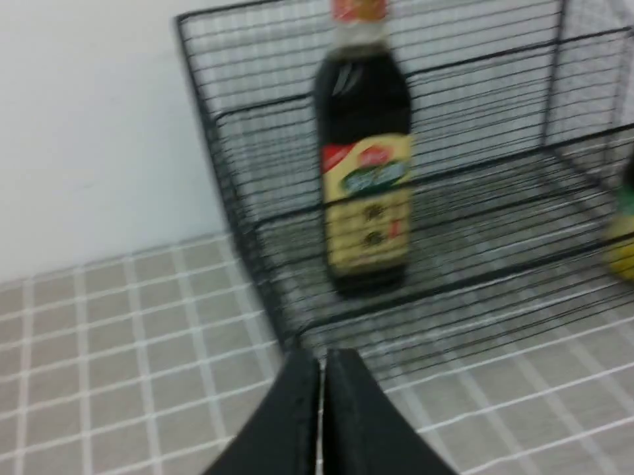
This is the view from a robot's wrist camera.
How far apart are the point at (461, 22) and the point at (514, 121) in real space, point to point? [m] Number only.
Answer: 0.141
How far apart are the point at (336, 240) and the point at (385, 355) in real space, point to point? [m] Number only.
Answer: 0.115
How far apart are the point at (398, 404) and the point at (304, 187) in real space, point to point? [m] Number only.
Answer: 0.265
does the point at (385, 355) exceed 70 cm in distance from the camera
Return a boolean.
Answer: false
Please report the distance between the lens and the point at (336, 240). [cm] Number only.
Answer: 44.5
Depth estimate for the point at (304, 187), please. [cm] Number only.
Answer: 63.3
